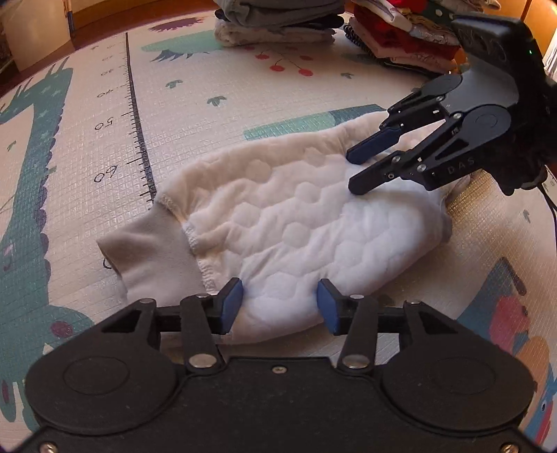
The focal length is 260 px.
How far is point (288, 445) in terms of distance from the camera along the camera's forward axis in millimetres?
34

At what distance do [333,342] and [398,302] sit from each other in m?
0.057

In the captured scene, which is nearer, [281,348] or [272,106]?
[281,348]

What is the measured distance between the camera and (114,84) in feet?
0.955

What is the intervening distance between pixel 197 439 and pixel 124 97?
0.373 metres

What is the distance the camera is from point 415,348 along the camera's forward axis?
58 millimetres

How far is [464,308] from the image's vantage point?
166mm

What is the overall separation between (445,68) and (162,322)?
1.933ft

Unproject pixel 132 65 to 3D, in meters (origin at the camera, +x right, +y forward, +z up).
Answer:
(-0.246, 0.320, 0.266)

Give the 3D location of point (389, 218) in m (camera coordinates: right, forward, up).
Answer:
(0.080, 0.179, 0.004)

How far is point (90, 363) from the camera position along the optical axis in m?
0.046

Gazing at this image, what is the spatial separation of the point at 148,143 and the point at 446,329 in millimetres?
267

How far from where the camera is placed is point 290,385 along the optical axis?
5.0 cm

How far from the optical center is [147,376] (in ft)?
0.156

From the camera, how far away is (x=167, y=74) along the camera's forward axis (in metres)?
0.299

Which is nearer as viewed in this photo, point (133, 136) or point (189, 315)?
point (189, 315)

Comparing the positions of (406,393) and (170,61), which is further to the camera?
(170,61)
